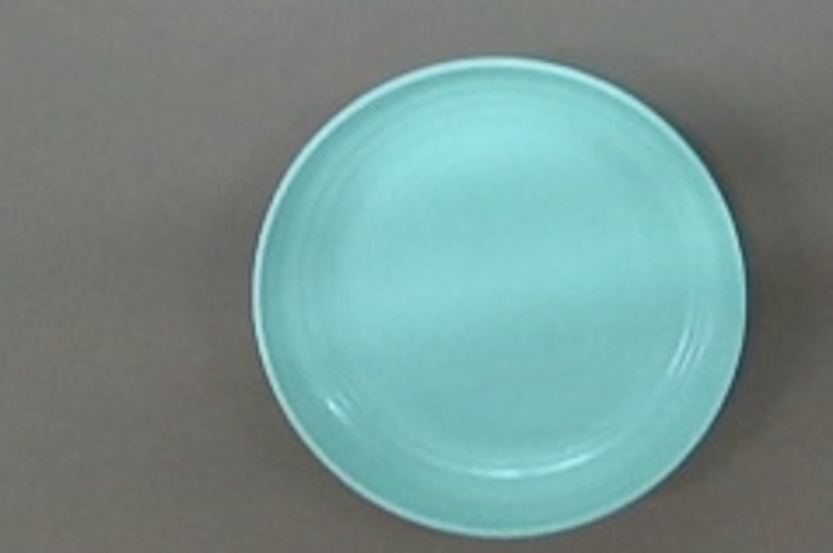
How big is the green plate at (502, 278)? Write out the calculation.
Actual size ≈ 19.7 cm
Edge pixels: (257, 297), (743, 297)
Size in pixels = 743 - 257 = 486 px
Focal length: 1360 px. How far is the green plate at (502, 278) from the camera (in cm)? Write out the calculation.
Distance from the camera = focal length * actual size / size in pixels = 1360 * 19.7 / 486 = 55.1 cm
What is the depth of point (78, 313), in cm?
57.5
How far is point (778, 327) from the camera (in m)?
0.567
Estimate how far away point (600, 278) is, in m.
0.562
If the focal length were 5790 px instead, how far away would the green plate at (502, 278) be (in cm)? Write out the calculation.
Distance from the camera = focal length * actual size / size in pixels = 5790 * 19.7 / 486 = 234.7 cm
